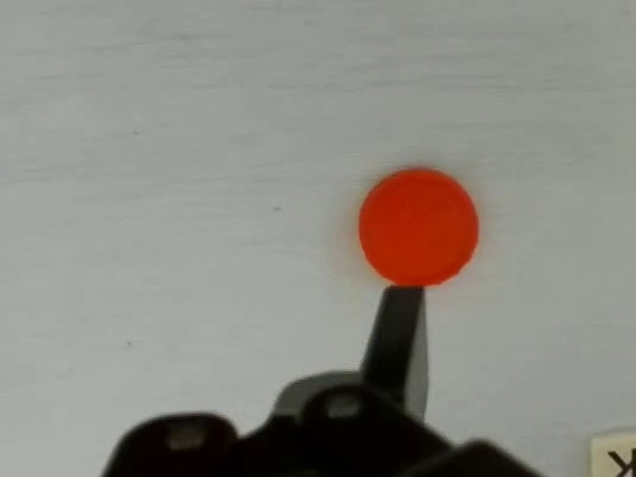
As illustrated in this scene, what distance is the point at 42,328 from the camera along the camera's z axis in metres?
0.25

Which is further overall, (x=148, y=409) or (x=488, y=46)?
(x=148, y=409)

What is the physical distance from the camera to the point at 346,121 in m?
0.23

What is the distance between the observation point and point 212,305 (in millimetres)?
249

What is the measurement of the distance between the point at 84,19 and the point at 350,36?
0.07 m

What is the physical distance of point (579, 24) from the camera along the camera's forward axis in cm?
22.3

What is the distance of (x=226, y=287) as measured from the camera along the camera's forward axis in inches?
9.74

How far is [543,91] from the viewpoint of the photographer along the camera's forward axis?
0.23 metres

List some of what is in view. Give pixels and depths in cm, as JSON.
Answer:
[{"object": "orange chip", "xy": [420, 227], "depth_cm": 23.7}]

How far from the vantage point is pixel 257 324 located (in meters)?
0.25

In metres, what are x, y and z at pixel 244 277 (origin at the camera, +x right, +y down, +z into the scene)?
(-0.019, 0.010, 0.246)

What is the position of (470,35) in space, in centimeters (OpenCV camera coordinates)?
(4.0, -5.3, 22.6)

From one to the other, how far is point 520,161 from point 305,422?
0.14 m

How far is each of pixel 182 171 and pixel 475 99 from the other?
0.08 metres

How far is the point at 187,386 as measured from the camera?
255 millimetres

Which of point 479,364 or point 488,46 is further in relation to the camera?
point 479,364

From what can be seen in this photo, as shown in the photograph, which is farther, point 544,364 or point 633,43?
point 544,364

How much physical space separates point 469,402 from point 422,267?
0.04 metres
